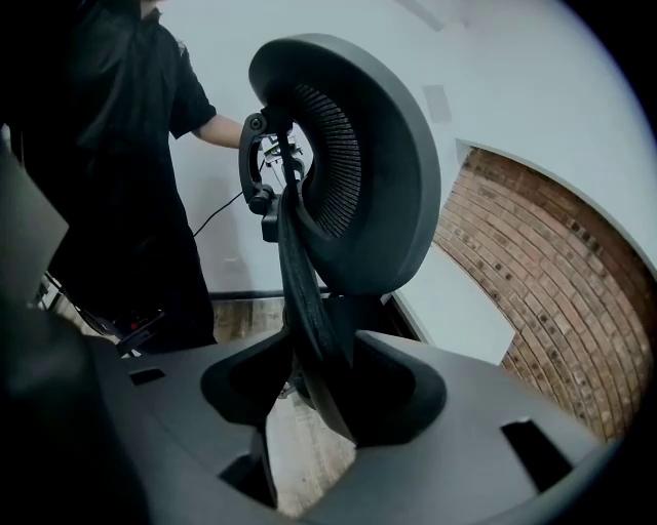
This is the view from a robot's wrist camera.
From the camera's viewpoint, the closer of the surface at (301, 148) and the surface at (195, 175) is the surface at (301, 148).
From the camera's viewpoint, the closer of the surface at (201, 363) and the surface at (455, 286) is the surface at (201, 363).
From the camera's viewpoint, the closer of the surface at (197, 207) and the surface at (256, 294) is the surface at (197, 207).
